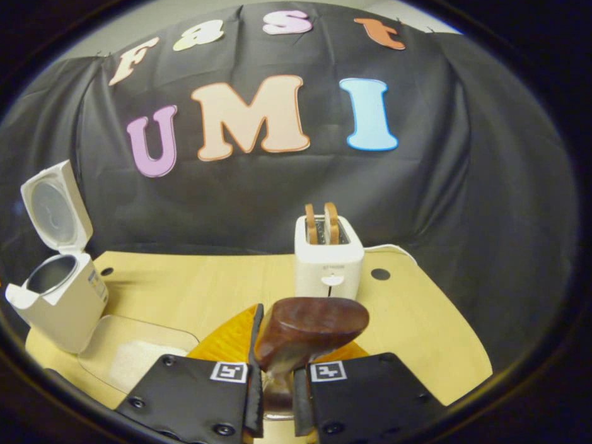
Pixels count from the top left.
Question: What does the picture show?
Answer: A gripper holds a dark brown object over a wooden table with a white toaster and an open white appliance, in front of a black cloth with colourful letters.

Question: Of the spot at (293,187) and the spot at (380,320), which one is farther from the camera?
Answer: The spot at (293,187).

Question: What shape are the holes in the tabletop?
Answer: Round

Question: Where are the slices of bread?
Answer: The slices of bread are in the white toaster.

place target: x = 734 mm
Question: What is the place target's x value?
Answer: 734 mm

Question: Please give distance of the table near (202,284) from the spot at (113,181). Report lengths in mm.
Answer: 686 millimeters.

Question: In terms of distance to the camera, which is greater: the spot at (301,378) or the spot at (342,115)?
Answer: The spot at (342,115).

